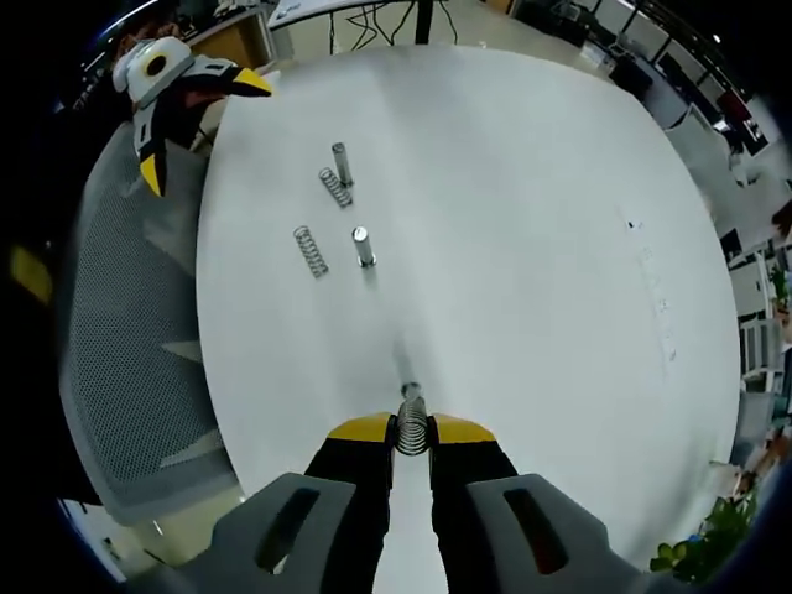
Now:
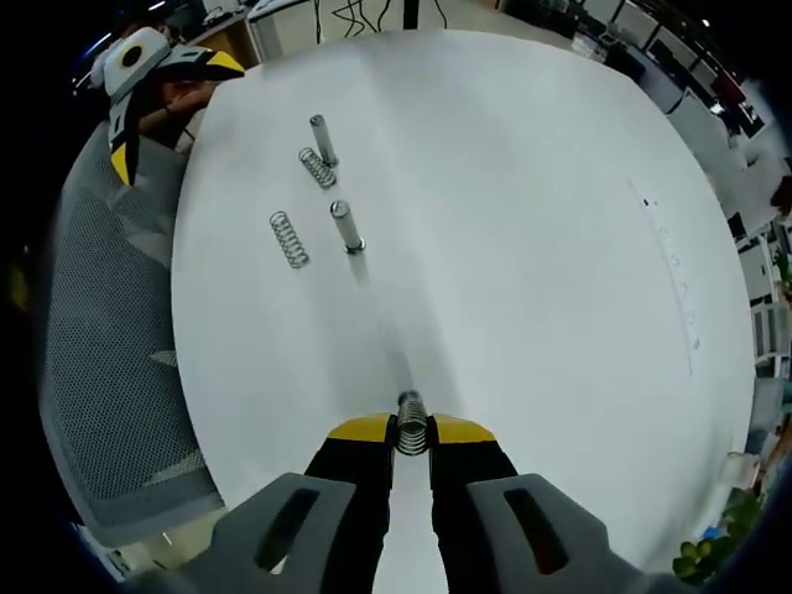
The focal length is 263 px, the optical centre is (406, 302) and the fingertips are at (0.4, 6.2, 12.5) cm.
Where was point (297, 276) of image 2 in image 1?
[317, 285]
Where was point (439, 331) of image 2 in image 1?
[437, 338]
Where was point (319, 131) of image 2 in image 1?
[340, 157]
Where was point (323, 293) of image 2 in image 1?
[340, 301]
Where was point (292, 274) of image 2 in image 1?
[312, 282]
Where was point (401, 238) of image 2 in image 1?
[407, 255]
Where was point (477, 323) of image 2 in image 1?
[469, 333]
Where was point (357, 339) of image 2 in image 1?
[367, 342]
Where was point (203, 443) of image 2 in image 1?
[222, 427]
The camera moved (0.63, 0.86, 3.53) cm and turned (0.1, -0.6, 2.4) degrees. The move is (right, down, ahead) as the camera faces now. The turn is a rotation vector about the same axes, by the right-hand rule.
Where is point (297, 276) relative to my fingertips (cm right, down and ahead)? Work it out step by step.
Same point in image 1: (317, 285)
Lens distortion: too large to triangulate
Estimated depth ~ 19.5 cm
Right of the camera ~ -8.6 cm
Down from the camera ~ -2.1 cm
Offset = (right, down, depth) - fingertips = (-8.6, -2.1, 19.5) - (0.4, 6.2, 12.5) = (-9.0, -8.3, 7.0) cm
Between the fingers? no
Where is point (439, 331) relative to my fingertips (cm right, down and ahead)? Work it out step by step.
Same point in image 1: (437, 338)
Lens distortion: small
With the camera's turn undone = (437, 338) rotated by (-0.1, 0.6, -2.4) degrees = (441, 337)
Disparity in y = 337 - 331 = 6 px, too small to triangulate
Estimated depth ~ 18.9 cm
Right of the camera = (x - centre x) * depth / focal length = (439 - 406) * 18.9 / 263 = 2.4 cm
Down from the camera = (y - centre y) * depth / focal length = (331 - 302) * 18.9 / 263 = 2.1 cm
Offset = (right, down, depth) - fingertips = (2.4, 2.1, 18.9) - (0.4, 6.2, 12.5) = (2.0, -4.1, 6.4) cm
Between the fingers? no
